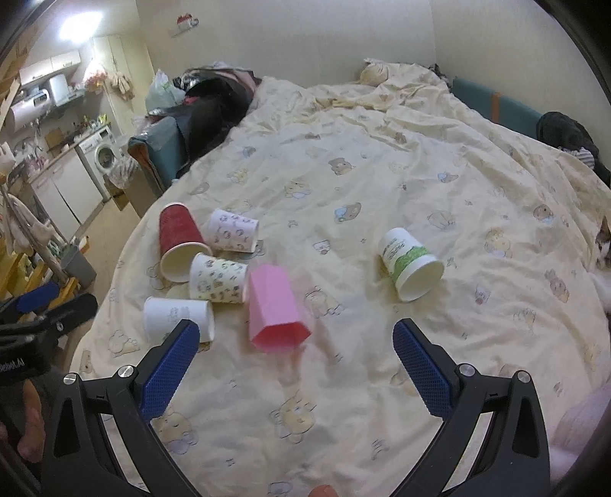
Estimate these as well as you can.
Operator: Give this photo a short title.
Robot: Cups scattered on a bed
Operator: In this picture, how far from the camera is point (493, 322)? No need to be exact.
Robot: It's 22 cm away.
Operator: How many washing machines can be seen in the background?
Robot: There is one washing machine.
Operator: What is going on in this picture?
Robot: A gripper with two blue-padded fingers is held over a bed with a cream cartoon-print cover, where several cups are lying on their sides, with a kitchen area in the background.
